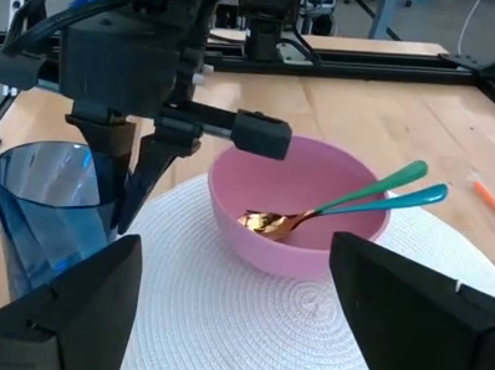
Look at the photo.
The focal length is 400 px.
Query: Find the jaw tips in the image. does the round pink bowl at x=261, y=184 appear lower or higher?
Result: In the image, the round pink bowl at x=261, y=184 appears higher than the jaw tips.
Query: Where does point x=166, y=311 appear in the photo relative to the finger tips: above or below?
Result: In the photo, point x=166, y=311 is below the finger tips.
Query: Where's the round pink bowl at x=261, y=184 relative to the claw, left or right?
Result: Should be right.
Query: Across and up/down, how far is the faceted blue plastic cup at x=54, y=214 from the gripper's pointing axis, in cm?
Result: Shift 9.4 centimeters to the left and 4.6 centimeters down.
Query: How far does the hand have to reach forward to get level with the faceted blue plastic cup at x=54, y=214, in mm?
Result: 118 millimeters or so.
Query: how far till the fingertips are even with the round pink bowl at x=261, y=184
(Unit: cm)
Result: 27.8 centimeters along the approach axis.
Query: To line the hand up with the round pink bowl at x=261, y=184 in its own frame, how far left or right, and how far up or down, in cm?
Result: To center the round pink bowl at x=261, y=184 on the tool axis, the gripper moves 5.4 centimeters to the right and 9.0 centimeters down.
